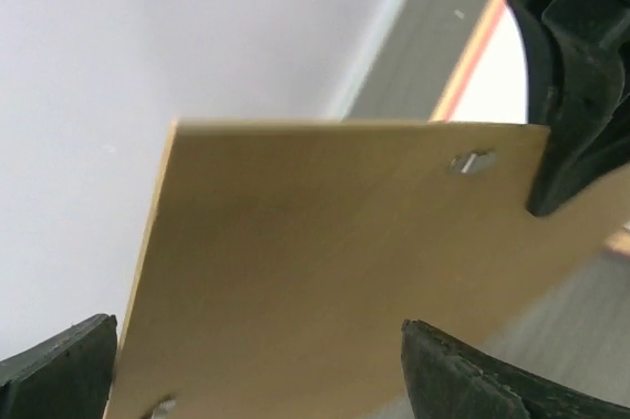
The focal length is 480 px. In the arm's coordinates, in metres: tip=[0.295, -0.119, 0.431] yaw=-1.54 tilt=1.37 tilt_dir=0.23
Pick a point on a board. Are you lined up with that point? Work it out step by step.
Board: at (323, 237)
Spot straight below the gripper: (258, 325)
Error right in the picture ≈ 0.025 m
Error up in the picture ≈ 0.023 m
Picture right, in the arm's axes = (cos(yaw), sin(yaw)) = (cos(-1.54), sin(-1.54)) = (0.031, -1.000)
Picture up, in the arm's axes = (-sin(yaw), cos(yaw)) = (1.000, 0.031)
Move = error right × picture right + error up × picture up = 0.025 × (0.031, -1.000) + 0.023 × (1.000, 0.031) = (0.024, -0.024) m
Target = tip + move = (0.295, -0.119) + (0.024, -0.024) = (0.319, -0.143) m
Length of the move = √(0.024² + (-0.024)²) = 0.034 m
Lined up (within 0.02 m)? 0.034 ≥ 0.02, so no
